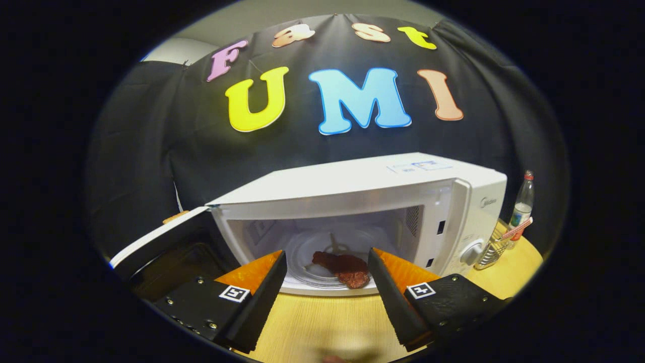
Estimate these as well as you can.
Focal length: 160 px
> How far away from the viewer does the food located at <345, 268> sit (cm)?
26.2
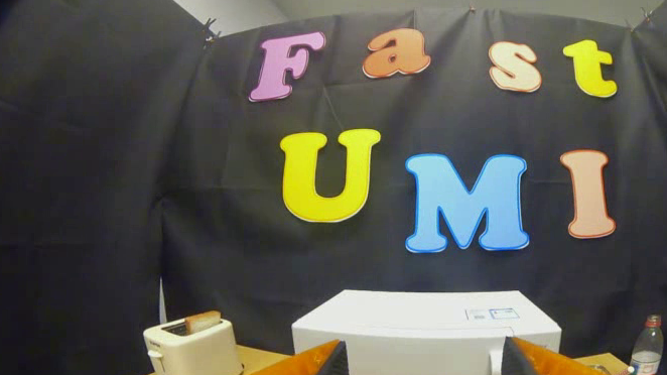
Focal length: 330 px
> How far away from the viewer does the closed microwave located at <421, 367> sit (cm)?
38.0
